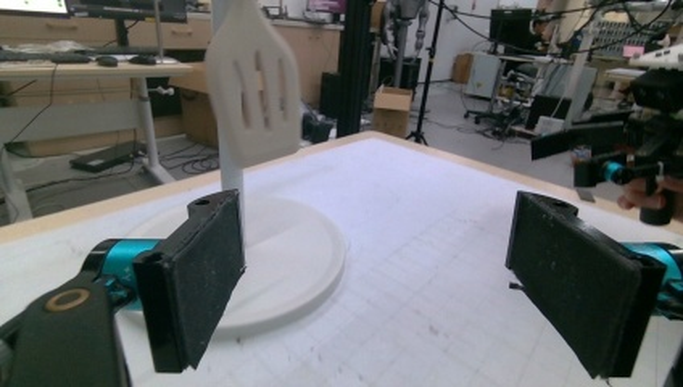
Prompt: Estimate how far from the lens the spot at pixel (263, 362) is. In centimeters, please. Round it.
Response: 24cm

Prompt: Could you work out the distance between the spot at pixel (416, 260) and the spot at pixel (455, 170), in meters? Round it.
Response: 0.29m

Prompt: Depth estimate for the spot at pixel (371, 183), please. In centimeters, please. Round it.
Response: 52cm

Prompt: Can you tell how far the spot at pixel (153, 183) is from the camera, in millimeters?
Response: 1845mm

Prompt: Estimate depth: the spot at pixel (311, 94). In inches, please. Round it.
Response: 130in

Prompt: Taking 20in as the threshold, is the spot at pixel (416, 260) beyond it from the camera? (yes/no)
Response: no

